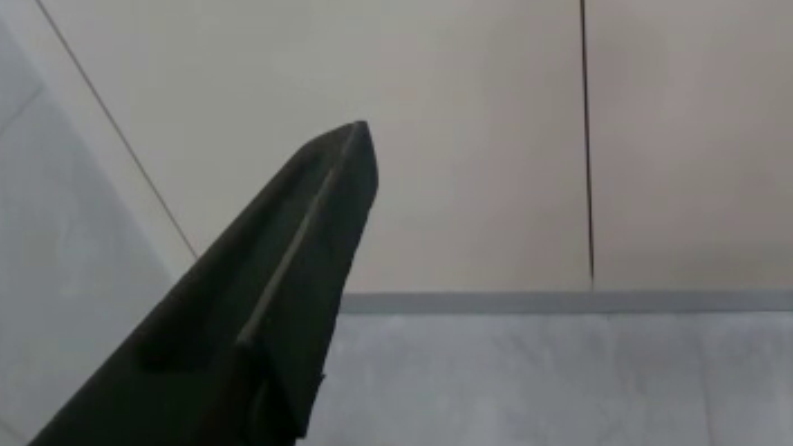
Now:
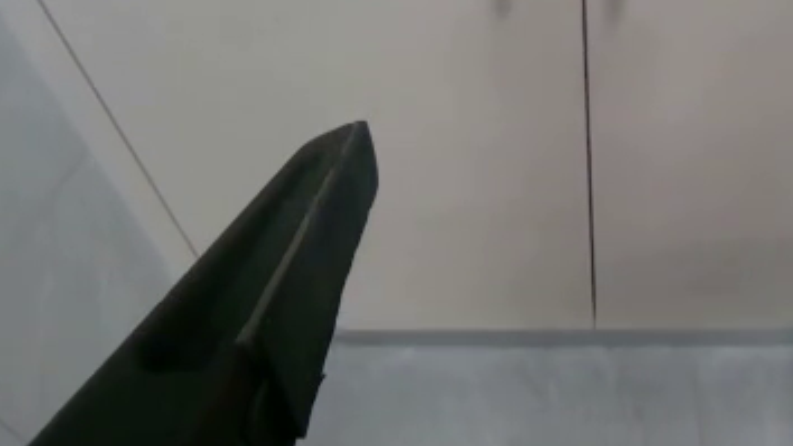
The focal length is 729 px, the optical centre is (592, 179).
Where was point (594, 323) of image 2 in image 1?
[592, 285]
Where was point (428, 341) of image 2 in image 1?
[418, 310]
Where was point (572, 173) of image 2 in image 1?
[568, 113]
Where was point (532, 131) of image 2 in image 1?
[524, 64]
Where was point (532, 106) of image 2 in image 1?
[524, 35]
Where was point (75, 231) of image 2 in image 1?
[27, 173]
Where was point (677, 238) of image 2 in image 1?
[681, 189]
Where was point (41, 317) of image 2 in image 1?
out of view
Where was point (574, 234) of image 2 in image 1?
[571, 184]
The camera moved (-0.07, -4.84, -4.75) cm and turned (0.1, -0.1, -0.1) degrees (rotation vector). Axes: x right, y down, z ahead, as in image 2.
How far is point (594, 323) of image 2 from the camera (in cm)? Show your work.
Same point in image 1: (592, 285)
Lens distortion: small
Corrected for the turn = (592, 285) rotated by (-0.1, 0.1, 0.1) degrees = (593, 286)
Shift in y = 286 - 323 = -37 px
Pixels from centre = 286 - 179 = 107 px
Depth = (focal length * move down - pixels from centre * move ahead) / shift = (729 * (-4.84) - 107 * (-4.75)) / (-37) = (-3528.36 - (-508.25)) / (-37) = -3020.11 / (-37) = 81.6 cm
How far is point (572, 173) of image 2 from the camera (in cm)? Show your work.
Same point in image 1: (568, 113)
Lens distortion: small
Corrected for the turn = (568, 113) rotated by (-0.1, 0.1, 0.1) degrees = (569, 114)
Shift in y = 114 - 173 = -59 px
Pixels from centre = 114 - 179 = -65 px
Depth = (focal length * move down - pixels from centre * move ahead) / shift = (729 * (-4.84) - (-65) * (-4.75)) / (-59) = (-3528.36 - 308.75) / (-59) = -3837.11 / (-59) = 65.0 cm
